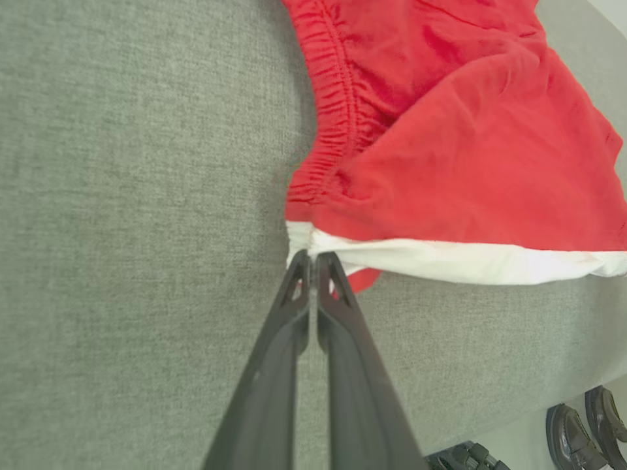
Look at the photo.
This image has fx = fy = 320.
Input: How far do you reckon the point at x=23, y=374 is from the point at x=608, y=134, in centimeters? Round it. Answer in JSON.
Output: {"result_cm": 38}
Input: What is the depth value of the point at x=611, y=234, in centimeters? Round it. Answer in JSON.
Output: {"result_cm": 23}
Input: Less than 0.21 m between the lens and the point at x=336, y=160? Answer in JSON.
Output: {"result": true}
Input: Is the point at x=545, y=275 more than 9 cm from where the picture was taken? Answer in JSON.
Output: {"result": true}
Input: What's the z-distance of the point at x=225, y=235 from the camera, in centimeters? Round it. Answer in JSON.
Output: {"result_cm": 11}
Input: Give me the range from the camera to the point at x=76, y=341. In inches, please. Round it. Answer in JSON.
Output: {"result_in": 4}
